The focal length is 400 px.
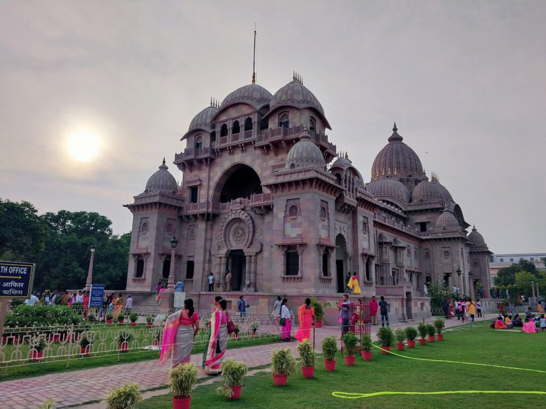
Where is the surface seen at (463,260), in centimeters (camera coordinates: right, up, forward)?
(2458, -721, 5150)

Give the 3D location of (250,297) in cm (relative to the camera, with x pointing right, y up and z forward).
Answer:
(-141, -595, 2545)

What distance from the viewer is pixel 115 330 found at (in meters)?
15.8

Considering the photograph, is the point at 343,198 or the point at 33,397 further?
the point at 343,198

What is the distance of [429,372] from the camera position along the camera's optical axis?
10047 mm

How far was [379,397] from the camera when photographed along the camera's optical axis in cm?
770

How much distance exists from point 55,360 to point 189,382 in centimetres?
657

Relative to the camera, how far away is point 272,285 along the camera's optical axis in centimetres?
2717

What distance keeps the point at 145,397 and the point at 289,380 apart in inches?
124

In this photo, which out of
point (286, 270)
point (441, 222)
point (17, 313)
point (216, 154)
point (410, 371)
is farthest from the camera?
point (441, 222)

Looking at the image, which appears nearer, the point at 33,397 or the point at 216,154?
the point at 33,397

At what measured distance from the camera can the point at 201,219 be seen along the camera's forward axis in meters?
34.7

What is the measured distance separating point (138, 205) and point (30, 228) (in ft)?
47.1

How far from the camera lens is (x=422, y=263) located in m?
52.5

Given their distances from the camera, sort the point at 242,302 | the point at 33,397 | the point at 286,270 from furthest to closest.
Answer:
the point at 286,270, the point at 242,302, the point at 33,397

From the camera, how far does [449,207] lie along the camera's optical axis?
180 feet

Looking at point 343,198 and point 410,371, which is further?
point 343,198

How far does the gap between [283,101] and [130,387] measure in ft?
94.3

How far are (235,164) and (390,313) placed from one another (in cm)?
1754

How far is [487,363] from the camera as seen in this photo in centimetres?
1129

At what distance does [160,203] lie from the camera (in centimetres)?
3456

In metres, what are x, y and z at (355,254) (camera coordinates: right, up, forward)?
(6.55, -3.94, 31.45)

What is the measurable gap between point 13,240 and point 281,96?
30659 millimetres
